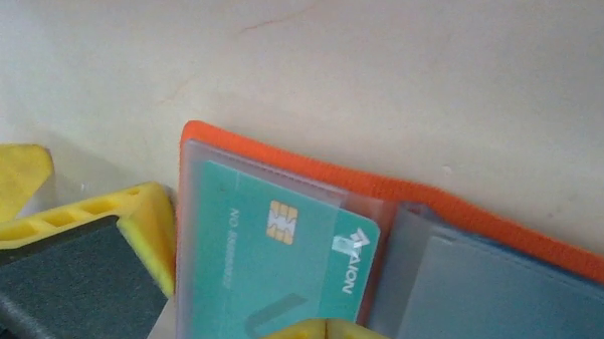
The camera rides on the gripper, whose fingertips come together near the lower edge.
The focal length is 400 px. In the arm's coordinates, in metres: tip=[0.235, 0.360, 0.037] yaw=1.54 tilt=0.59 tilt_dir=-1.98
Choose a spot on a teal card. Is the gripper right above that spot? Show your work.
Teal card: at (271, 257)
Spot straight below the gripper: (354, 309)
Error right in the picture ≈ -0.024 m
Error up in the picture ≈ 0.011 m
Picture right, in the arm's axes = (cos(yaw), sin(yaw)) = (cos(1.54), sin(1.54)) = (0.031, 1.000)
Picture up, in the arm's axes = (-sin(yaw), cos(yaw)) = (-1.000, 0.031)
Move = error right × picture right + error up × picture up = -0.024 × (0.031, 1.000) + 0.011 × (-1.000, 0.031) = (-0.012, -0.024) m
Goal = tip + move = (0.235, 0.360) + (-0.012, -0.024) = (0.223, 0.336) m
Distance to move = √((-0.012)² + (-0.024)²) = 0.027 m
Lined up (within 0.02 m)? 0.027 ≥ 0.02, so no
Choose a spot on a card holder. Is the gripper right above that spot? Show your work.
Card holder: at (302, 172)
Spot straight below the gripper: (354, 309)
Error right in the picture ≈ -0.019 m
Error up in the picture ≈ 0.034 m
Picture right, in the arm's axes = (cos(yaw), sin(yaw)) = (cos(1.54), sin(1.54)) = (0.031, 1.000)
Picture up, in the arm's axes = (-sin(yaw), cos(yaw)) = (-1.000, 0.031)
Move = error right × picture right + error up × picture up = -0.019 × (0.031, 1.000) + 0.034 × (-1.000, 0.031) = (-0.035, -0.018) m
Goal = tip + move = (0.235, 0.360) + (-0.035, -0.018) = (0.200, 0.342) m
Distance to move = √((-0.035)² + (-0.018)²) = 0.039 m
Lined up (within 0.02 m)? 0.039 ≥ 0.02, so no
